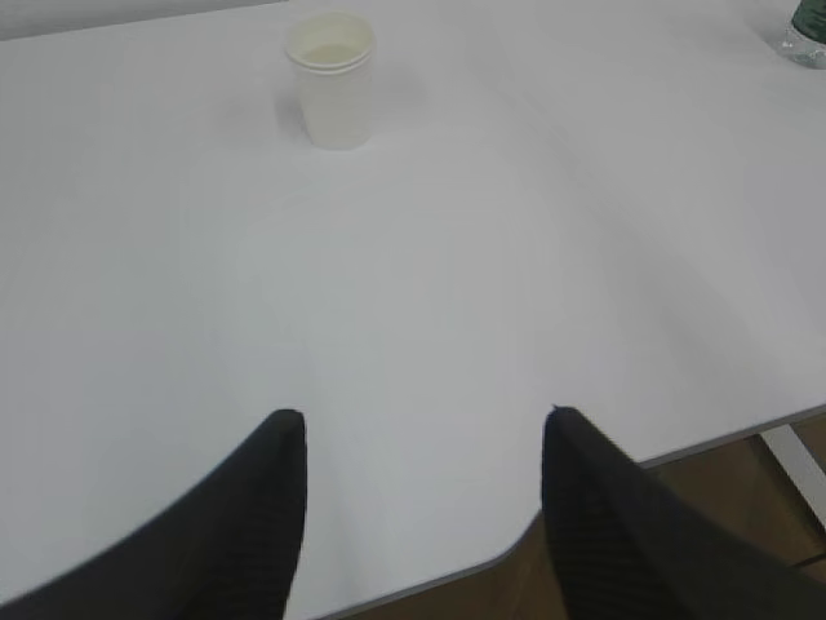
Please find the distance between the cup and the gripper's fingertips.
A) 99.9 cm
B) 63.3 cm
C) 157.6 cm
D) 40.1 cm
D
